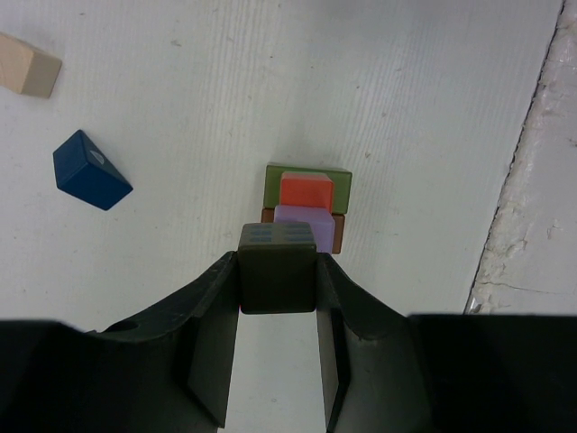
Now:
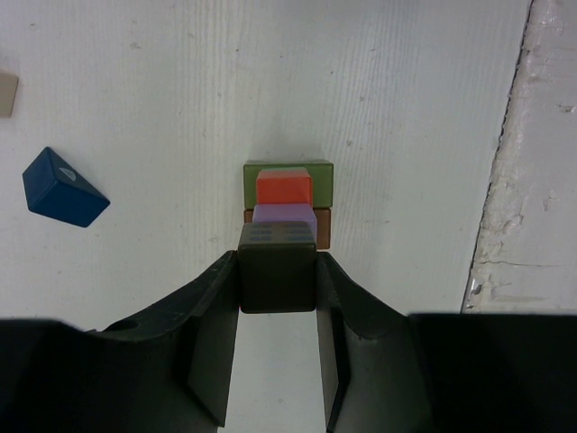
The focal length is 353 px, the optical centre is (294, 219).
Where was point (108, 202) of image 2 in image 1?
[131, 188]
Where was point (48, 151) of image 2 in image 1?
[80, 133]
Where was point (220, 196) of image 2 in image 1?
[239, 193]
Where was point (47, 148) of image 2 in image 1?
[79, 131]
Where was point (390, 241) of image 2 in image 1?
[397, 253]
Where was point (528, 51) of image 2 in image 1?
[544, 86]
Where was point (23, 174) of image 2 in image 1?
[54, 153]
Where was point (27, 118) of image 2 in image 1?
[65, 101]
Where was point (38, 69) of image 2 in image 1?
[81, 55]
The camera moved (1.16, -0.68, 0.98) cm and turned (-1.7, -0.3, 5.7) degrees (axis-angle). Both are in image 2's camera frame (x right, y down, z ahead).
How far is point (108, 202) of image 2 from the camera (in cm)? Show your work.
In image 1: (131, 188)
Lens distortion: small
Without the rotation = (131, 188) rotated by (1.7, 0.3, -5.7) degrees = (130, 194)
Shift in x = 130 − 108 = 22 px
Pixels from centre = 130 − 294 = -164 px
Depth = (focal length × move right − pixels from centre × move ahead) ÷ shift = (353 × 1.16 − (-164) × 0.98) ÷ 22 = (409.48 − (-160.72)) ÷ 22 = 570.2 ÷ 22 = 25.9 cm
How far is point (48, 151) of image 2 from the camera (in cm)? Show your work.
In image 1: (80, 133)
Lens distortion: small
Without the rotation = (80, 133) rotated by (1.7, 0.3, -5.7) degrees = (73, 144)
Shift in x = 73 − 48 = 25 px
Pixels from centre = 73 − 294 = -221 px
Depth = (focal length × move right − pixels from centre × move ahead) ÷ shift = (353 × 1.16 − (-221) × 0.98) ÷ 25 = (409.48 − (-216.58)) ÷ 25 = 626.06 ÷ 25 = 25.0 cm
